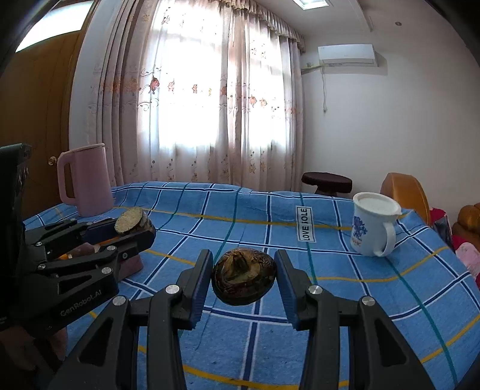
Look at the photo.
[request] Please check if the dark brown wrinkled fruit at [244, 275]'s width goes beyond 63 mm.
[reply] No
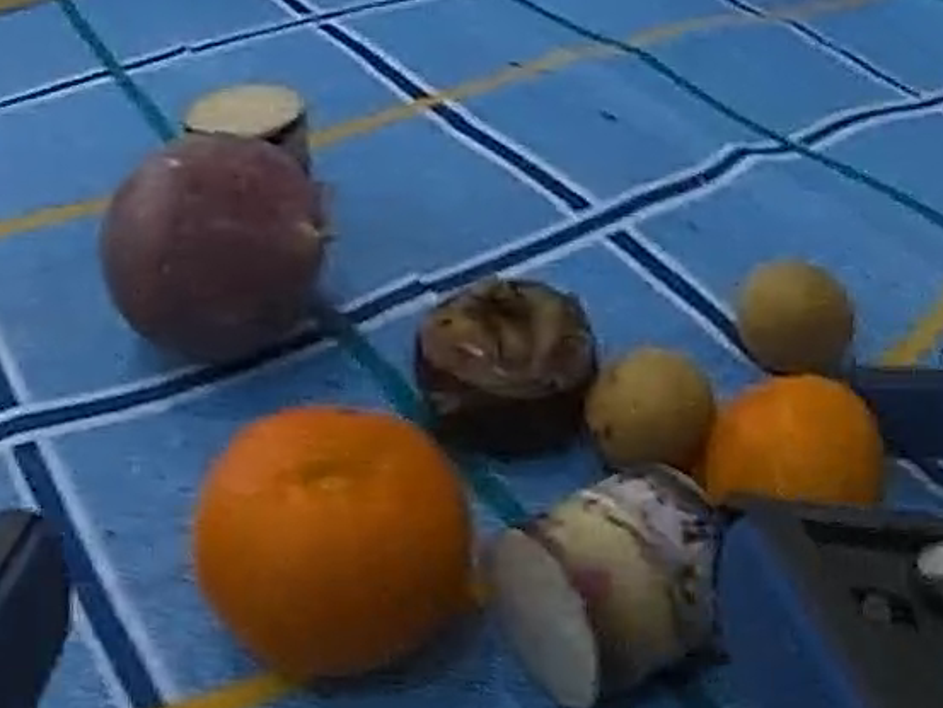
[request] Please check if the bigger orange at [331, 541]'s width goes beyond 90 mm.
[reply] No
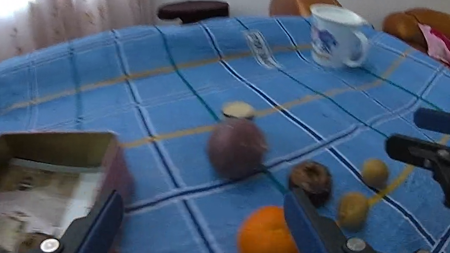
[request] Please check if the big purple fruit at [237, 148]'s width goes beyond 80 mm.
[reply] No
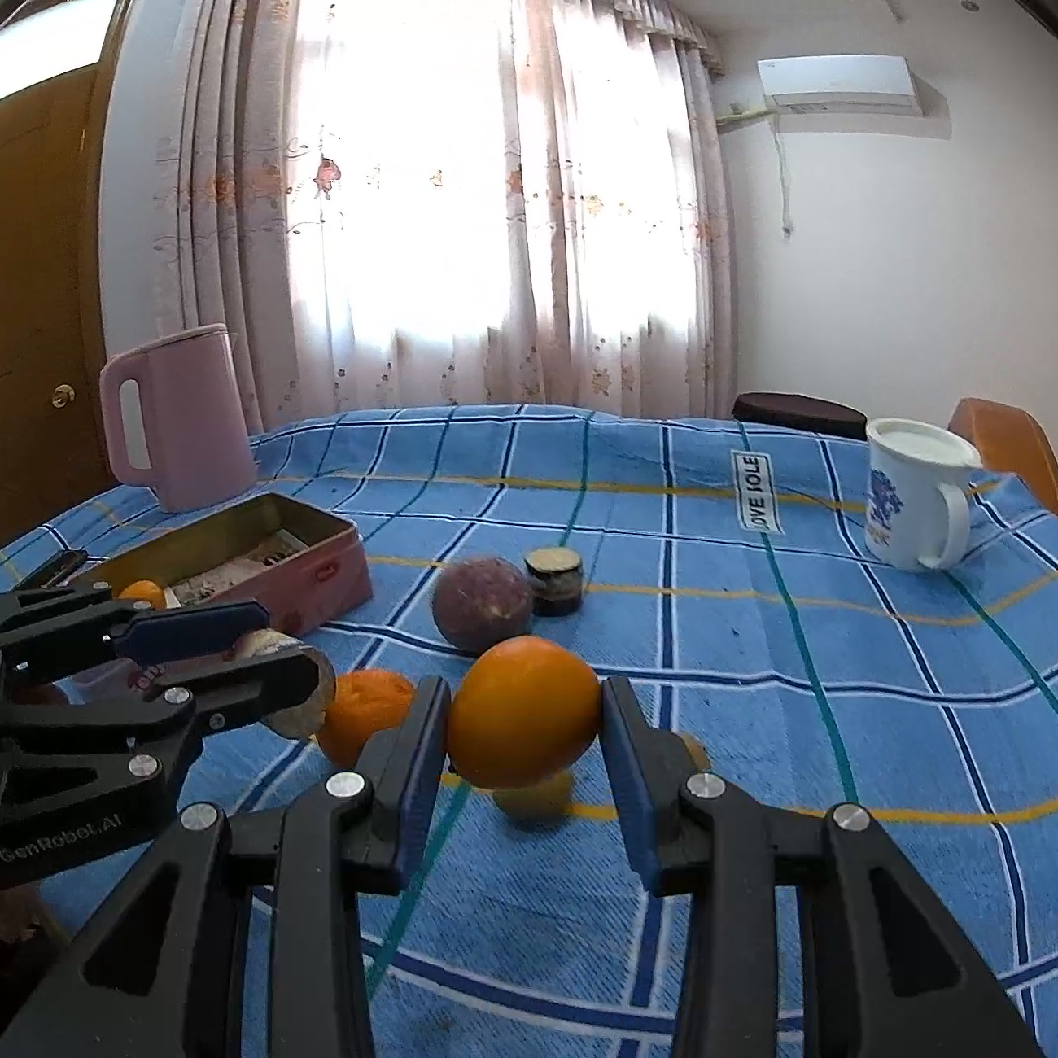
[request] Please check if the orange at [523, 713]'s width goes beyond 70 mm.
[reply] No
